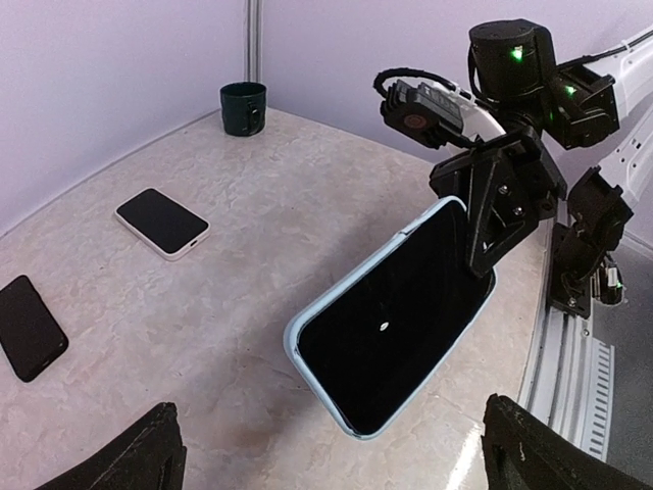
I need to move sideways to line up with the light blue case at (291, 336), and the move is 0.017 metres to the left.
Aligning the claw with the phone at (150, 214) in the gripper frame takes 0.241 metres to the left and 0.074 metres down.
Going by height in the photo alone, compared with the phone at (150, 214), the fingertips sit lower.
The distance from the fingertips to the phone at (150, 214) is 0.442 metres.
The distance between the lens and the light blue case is 0.152 metres.
